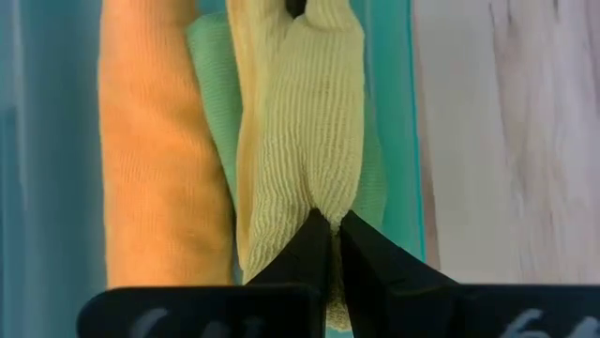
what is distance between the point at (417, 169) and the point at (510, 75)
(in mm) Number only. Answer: 78
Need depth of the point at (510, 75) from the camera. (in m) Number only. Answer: 0.178
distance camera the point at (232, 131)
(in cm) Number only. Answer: 13.9
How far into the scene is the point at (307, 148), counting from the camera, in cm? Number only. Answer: 9.5
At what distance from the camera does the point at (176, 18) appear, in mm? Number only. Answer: 147
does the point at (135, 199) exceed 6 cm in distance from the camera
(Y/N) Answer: Y
